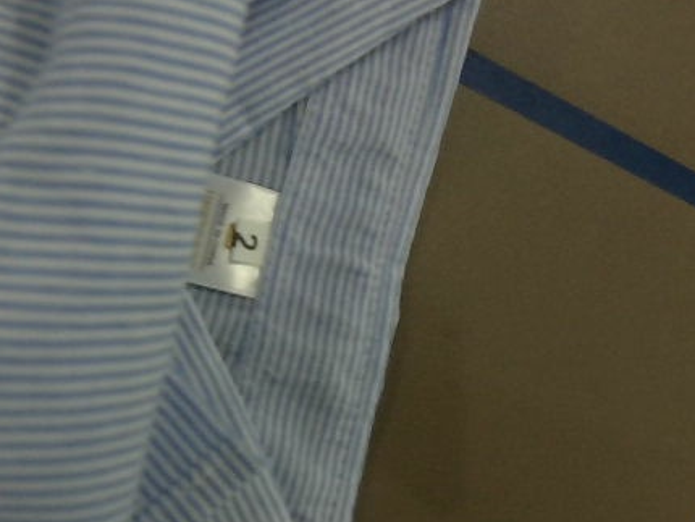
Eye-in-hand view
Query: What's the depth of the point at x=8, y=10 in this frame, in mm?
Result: 137 millimeters or so.
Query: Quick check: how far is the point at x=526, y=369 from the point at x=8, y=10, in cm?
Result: Straight line: 15 centimeters.
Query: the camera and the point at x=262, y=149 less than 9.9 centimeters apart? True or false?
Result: false
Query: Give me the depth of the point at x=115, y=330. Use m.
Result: It's about 0.12 meters away.
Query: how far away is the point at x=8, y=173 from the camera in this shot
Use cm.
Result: It's about 13 centimeters away.
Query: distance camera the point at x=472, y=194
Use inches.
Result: About 8 inches from the camera.
